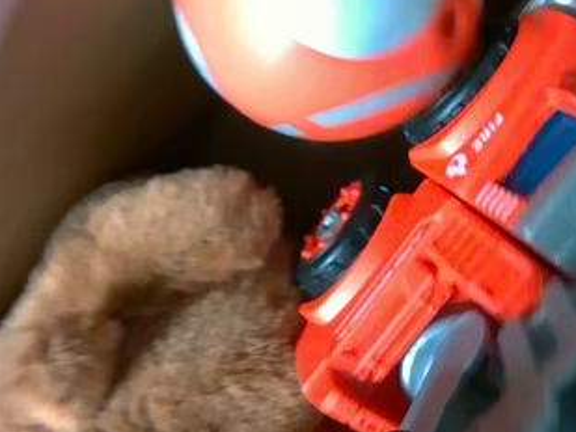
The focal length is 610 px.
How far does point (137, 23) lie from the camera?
0.13m

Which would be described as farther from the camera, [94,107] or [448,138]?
[94,107]

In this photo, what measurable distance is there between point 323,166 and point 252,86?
0.07 metres

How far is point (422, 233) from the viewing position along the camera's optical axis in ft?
0.37

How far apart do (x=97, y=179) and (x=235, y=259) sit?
0.05m

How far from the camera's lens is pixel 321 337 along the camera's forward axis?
0.12 metres

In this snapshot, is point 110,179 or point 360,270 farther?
point 110,179

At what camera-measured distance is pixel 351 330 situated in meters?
0.12

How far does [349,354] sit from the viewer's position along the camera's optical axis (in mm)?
120

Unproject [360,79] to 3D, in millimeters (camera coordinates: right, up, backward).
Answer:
(13, 24, -105)

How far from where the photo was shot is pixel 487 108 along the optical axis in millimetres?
108

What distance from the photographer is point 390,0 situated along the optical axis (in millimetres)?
99

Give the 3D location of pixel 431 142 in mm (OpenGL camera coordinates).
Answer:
(27, 14, -113)

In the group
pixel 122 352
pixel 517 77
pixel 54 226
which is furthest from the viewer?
pixel 54 226

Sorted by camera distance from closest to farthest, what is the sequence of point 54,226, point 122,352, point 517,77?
point 517,77 → point 122,352 → point 54,226

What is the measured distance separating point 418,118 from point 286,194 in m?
0.07

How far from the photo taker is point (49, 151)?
13.4 centimetres

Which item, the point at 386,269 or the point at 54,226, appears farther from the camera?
the point at 54,226

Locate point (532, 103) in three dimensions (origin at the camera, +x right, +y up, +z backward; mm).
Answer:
(44, 20, -105)

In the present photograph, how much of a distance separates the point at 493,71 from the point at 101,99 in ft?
0.27

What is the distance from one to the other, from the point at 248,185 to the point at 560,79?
6.5cm

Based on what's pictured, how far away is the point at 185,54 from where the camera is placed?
0.15 metres
